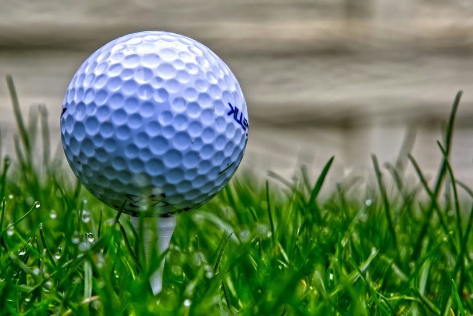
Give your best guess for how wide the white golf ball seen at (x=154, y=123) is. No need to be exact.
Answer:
4 cm.
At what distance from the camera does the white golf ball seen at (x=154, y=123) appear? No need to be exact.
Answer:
16 cm.
